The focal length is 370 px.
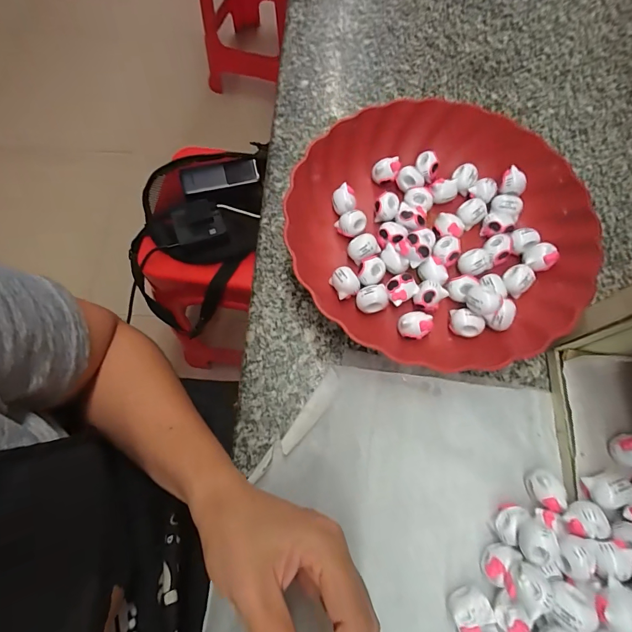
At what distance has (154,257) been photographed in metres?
0.615

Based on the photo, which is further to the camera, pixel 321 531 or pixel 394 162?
pixel 394 162

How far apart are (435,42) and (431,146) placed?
183 millimetres

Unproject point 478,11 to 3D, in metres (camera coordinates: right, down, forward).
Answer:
(0.201, -0.375, 0.451)

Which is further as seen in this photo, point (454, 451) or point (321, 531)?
point (454, 451)

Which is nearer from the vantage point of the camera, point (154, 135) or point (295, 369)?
point (295, 369)

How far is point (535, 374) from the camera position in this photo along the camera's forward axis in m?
0.293

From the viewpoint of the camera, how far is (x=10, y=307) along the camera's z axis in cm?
19.8

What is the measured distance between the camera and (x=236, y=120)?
2.003 metres

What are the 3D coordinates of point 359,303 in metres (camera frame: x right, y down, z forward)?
(0.035, -0.010, 0.295)

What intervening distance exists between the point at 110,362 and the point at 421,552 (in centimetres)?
26.9

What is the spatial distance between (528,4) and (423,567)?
2.054 ft

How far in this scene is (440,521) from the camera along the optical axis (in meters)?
0.250

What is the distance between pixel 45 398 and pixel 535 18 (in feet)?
2.096

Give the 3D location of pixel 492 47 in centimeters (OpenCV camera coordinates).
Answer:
(20.8, -31.6, 43.0)

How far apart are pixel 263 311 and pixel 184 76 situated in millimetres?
2222

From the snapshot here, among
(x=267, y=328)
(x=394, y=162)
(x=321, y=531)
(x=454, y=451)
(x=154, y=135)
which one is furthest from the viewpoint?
(x=154, y=135)

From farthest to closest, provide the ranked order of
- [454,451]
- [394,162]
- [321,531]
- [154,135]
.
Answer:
[154,135] → [394,162] → [454,451] → [321,531]

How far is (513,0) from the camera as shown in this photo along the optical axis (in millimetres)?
459

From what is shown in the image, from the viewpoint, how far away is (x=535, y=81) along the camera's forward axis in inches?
16.10

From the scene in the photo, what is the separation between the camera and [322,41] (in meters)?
0.433

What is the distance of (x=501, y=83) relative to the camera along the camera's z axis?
1.338 ft

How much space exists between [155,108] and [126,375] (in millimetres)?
2343
